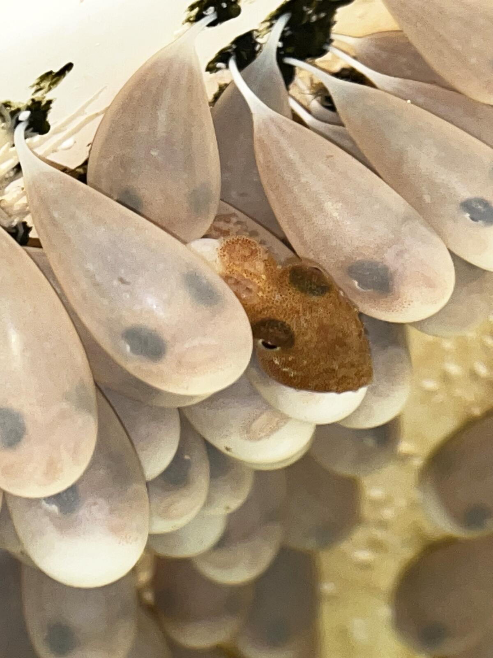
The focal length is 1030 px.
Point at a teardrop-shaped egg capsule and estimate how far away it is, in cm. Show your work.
Pixel: (137, 286)
Edge pixels: (15, 133), (230, 382)
Size in the image = sqrt((230 - 15)^2 + (382 - 133)^2) = 329 px
Physical size ≈ 1.5 cm
Depth = focal length * physical size / size in the image = 1030 * 1.5 / 329 = 4.7 cm
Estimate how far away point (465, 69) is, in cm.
5.3
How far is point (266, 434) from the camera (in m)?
0.054
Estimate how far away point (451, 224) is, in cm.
5.2
